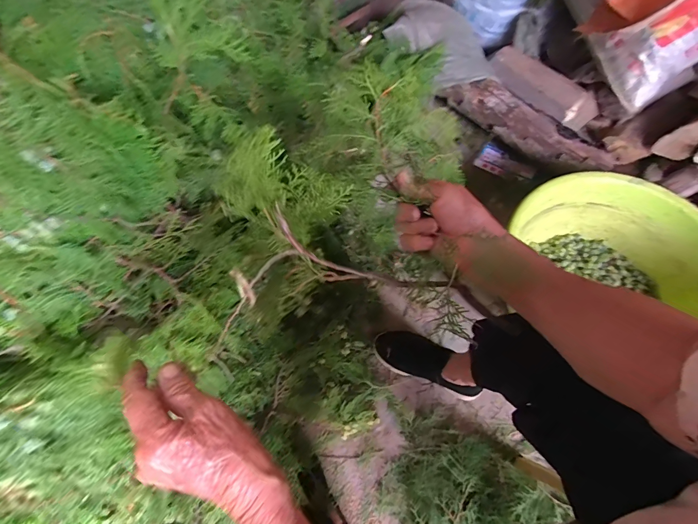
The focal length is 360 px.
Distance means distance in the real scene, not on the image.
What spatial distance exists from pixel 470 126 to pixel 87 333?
102.1 centimetres

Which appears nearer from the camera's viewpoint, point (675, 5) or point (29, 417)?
point (29, 417)

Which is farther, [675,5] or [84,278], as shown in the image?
[675,5]

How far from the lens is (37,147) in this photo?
413 millimetres

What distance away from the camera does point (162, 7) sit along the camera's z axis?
1.434ft

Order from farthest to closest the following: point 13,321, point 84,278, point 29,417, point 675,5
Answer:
point 675,5, point 84,278, point 13,321, point 29,417

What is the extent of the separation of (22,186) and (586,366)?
629mm

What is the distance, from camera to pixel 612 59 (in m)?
0.81

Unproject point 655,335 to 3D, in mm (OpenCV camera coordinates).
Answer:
(252, 60, 295)

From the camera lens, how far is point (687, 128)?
747 mm

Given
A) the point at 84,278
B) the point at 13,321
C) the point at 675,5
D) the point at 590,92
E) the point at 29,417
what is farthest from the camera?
the point at 590,92

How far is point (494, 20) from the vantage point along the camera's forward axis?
3.227ft

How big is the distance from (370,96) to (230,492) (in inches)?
14.96

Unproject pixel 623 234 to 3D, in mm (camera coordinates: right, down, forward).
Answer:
(625, -63, 817)

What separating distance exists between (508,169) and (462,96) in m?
0.25

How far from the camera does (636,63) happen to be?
29.17 inches

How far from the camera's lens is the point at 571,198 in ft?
2.63

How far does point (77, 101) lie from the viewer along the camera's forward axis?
1.275ft

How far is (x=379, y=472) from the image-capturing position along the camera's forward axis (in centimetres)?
70.2

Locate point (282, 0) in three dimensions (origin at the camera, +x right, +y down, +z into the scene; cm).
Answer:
(-13.6, -53.2, 73.1)

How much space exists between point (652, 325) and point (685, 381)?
0.04 meters

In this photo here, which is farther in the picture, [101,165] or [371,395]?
[371,395]

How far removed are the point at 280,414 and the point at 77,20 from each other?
69.4cm
